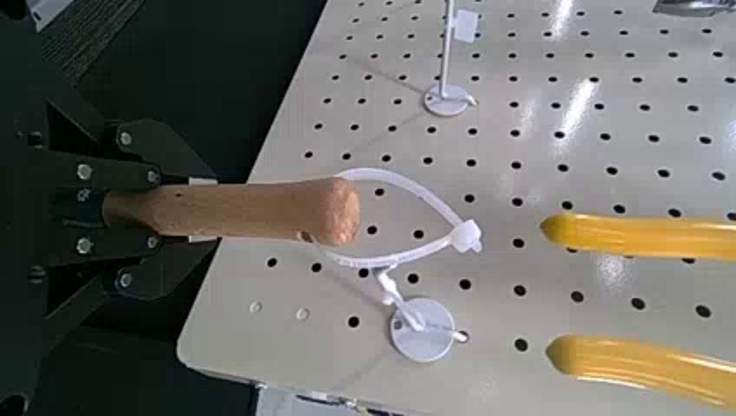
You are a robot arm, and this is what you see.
Input: From where the camera stands, is the spot at pixel (608, 269) or the spot at pixel (644, 383) closer?
Output: the spot at pixel (644, 383)
Input: Taking depth into account, what's the distance between the spot at pixel (506, 361) and the spot at pixel (665, 170)?
Output: 6.3 in
Input: What distance separates the spot at pixel (665, 170) from the camera?
Output: 9.0 in
Input: Which sits further from the lens, the spot at pixel (506, 361) or the spot at pixel (446, 45)?
Output: the spot at pixel (446, 45)
Input: Could you check if the spot at pixel (670, 311) is closer to the camera than 3 in? (yes/no)
Output: no
Input: What's the camera's distance to the spot at pixel (417, 45)?
Output: 13.0 in
